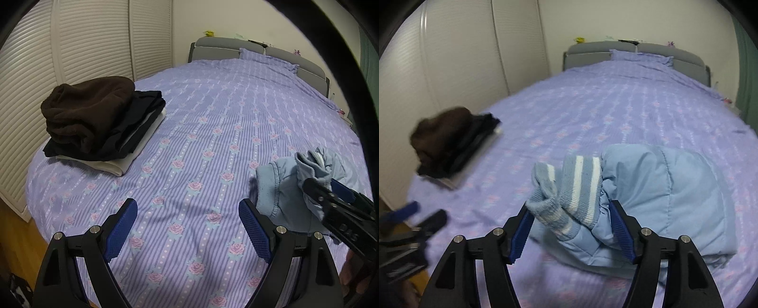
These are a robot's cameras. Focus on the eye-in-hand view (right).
closest to cam between the purple floral bedspread located at (615,106) and the surface at (547,106)?
Answer:
The purple floral bedspread located at (615,106).
how far the surface at (636,195) from the purple floral bedspread located at (615,106)
Roughly is fine.
Answer:
414 mm.
Measure how far the surface at (651,133) and the surface at (547,106) are from each other. Roughly is fine.
Answer:
396 mm.
Let me know the depth of the surface at (651,133). Roughly is fine.
Answer:
326 mm.
How far do you reckon the surface at (591,282) is from the surface at (540,62)? Roughly is fine.
Answer:
2420 mm.
